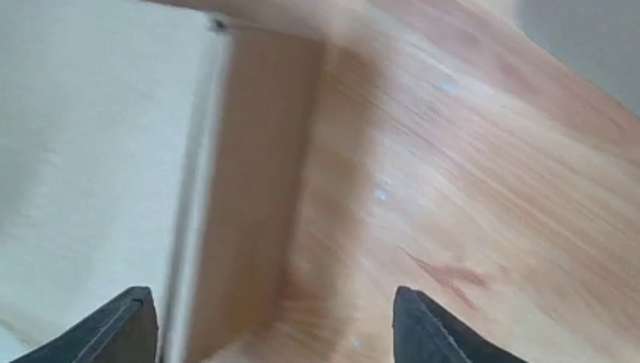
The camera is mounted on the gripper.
Give the 3D distance separating the spot at pixel (22,261) and the spot at pixel (156,131). (Unit: cm) Return JSON.
Answer:
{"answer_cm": 7.3}
What's the length of the vector from the spot at pixel (93,348) to the spot at pixel (226,160) in cm? Return JSON.
Answer:
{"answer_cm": 9.0}
Say whether the spot at pixel (156,131) is located less than 30 cm from the camera that shot this. Return JSON.
Answer:
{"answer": true}
